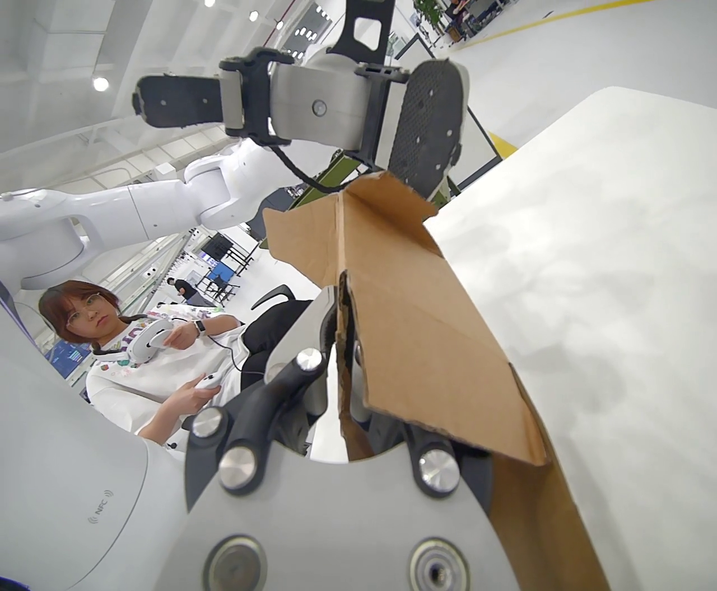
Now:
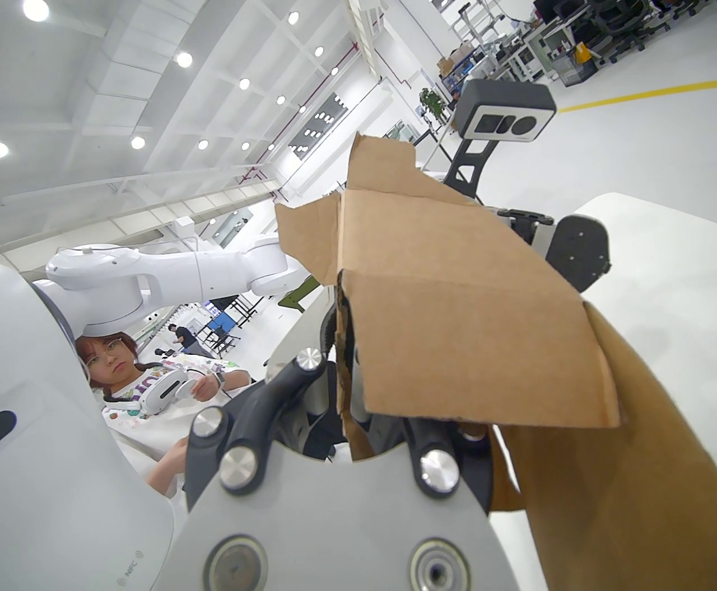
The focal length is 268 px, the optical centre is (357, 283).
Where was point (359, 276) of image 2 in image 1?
moved
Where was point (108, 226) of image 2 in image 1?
[87, 182]
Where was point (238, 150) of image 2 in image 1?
hidden
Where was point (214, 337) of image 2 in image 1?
[213, 287]
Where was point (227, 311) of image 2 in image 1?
[224, 260]
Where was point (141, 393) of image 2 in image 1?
[128, 343]
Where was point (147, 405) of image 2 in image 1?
[135, 354]
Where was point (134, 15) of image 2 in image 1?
out of view
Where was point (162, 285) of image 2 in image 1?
[98, 227]
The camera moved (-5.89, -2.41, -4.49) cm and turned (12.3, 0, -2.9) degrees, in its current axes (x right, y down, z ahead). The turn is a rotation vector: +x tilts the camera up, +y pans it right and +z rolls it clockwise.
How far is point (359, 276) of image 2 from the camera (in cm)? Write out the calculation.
In image 1: it moved, so can't triangulate
Estimated depth ≈ 7.9 cm
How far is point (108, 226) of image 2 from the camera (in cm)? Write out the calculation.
In image 1: (87, 182)
Lens distortion: too large to triangulate
Estimated depth ≈ 450.8 cm
